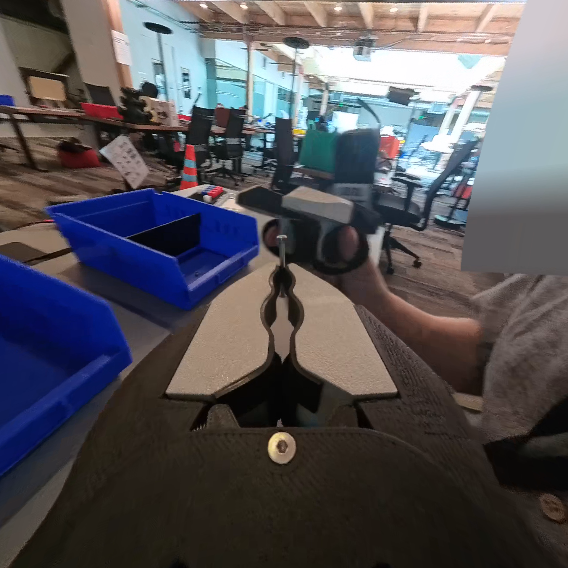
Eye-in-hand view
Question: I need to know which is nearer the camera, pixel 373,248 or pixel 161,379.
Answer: pixel 161,379

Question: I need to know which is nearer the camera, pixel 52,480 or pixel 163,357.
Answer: pixel 163,357

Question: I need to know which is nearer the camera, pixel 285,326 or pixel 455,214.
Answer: pixel 285,326

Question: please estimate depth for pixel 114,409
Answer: 6.0 cm

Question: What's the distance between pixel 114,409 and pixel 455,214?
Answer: 497.7 cm

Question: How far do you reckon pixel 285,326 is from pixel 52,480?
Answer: 28.2 cm

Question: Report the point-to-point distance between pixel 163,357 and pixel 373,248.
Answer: 67.8 cm

